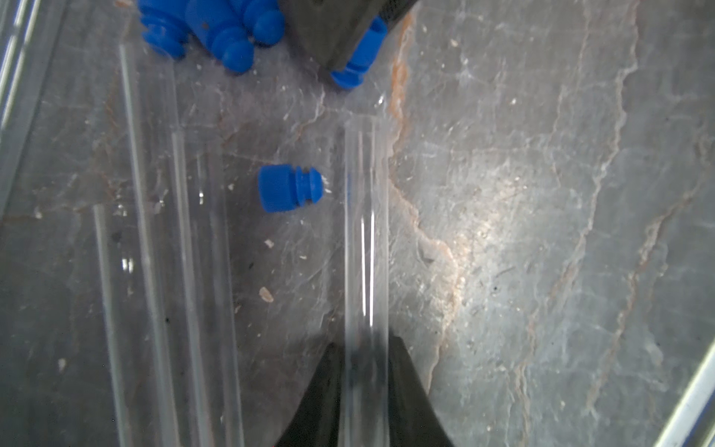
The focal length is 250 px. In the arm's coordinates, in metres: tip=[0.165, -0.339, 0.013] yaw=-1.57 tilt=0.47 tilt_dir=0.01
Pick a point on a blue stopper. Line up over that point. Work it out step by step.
Blue stopper: at (289, 187)
Spot straight below the gripper: (361, 358)
Offset right in the picture ≈ -0.024 m
Offset up in the picture ≈ 0.060 m
Picture right, in the arm's axes = (cos(yaw), sin(yaw)) = (cos(-1.57), sin(-1.57)) = (0.001, -1.000)
Picture up, in the arm's axes = (-sin(yaw), cos(yaw)) = (1.000, 0.001)
Move = offset right × picture right + offset up × picture up = -0.024 × (0.001, -1.000) + 0.060 × (1.000, 0.001) = (0.060, 0.024) m
Goal = tip + move = (0.165, -0.339) + (0.060, 0.024) = (0.225, -0.315) m
Distance to move = √(0.060² + 0.024²) = 0.065 m
Already lined up (within 0.02 m)? 0.065 ≥ 0.02, so no
